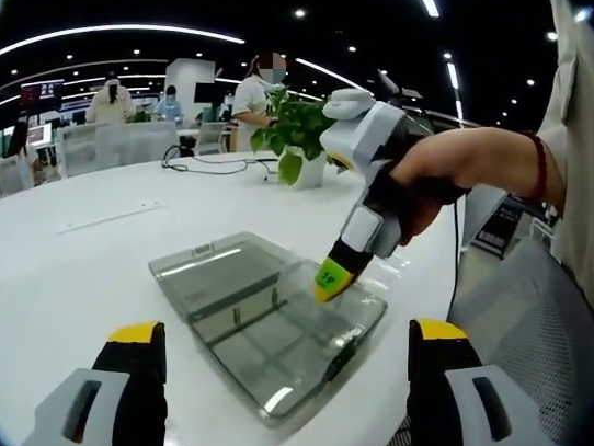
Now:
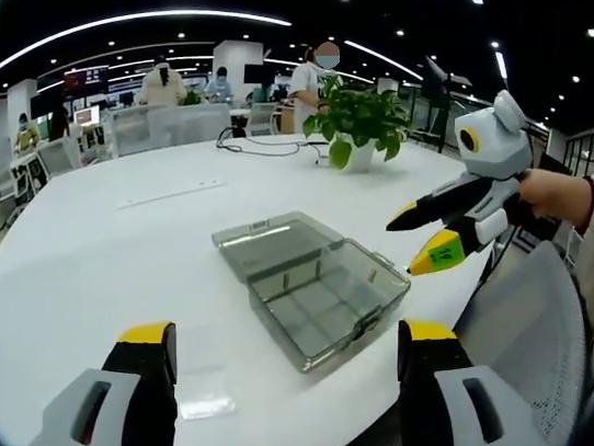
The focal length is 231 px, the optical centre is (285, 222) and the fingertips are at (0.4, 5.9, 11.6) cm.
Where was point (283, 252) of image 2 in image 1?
[232, 280]
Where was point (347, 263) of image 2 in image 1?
[308, 287]
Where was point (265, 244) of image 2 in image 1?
[211, 272]
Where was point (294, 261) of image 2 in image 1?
[246, 290]
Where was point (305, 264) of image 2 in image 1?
[259, 293]
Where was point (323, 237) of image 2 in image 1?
[277, 259]
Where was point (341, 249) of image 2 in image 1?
[299, 271]
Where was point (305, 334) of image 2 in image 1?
[264, 381]
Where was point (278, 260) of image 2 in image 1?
[228, 290]
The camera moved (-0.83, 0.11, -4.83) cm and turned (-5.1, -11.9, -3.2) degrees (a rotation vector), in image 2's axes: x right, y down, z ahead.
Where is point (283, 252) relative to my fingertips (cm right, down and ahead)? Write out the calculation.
Same point in image 1: (232, 280)
Lens distortion: small
With the camera's turn undone = (232, 280) rotated by (5.1, 11.9, 3.2) degrees = (279, 256)
Parallax in x = 279 - 283 = -4 px, too small to triangulate
Depth ≈ 31.4 cm
Right of the camera = (x - centre x) * depth / focal length = (283 - 285) * 31.4 / 231 = -0.3 cm
Down from the camera = (y - centre y) * depth / focal length = (252 - 222) * 31.4 / 231 = 4.1 cm
From the fingertips = (right, down, depth) - fingertips = (-0.3, 4.1, 31.4) - (0.4, 5.9, 11.6) = (-0.7, -1.8, 19.8) cm
Is that point where the fingertips would close? no
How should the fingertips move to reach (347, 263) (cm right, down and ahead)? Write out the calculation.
Same point in image 1: (308, 287)
Lens distortion: small
With the camera's turn undone = (308, 287) rotated by (5.1, 11.9, 3.2) degrees = (354, 270)
Parallax in x = 354 - 347 = 7 px, too small to triangulate
Depth ≈ 32.3 cm
Right of the camera ≈ 9.1 cm
Down from the camera ≈ 5.9 cm
From the fingertips = (right, down, depth) - fingertips = (9.1, 5.9, 32.3) - (0.4, 5.9, 11.6) = (8.7, 0.0, 20.7) cm
Is that point where the fingertips would close? no
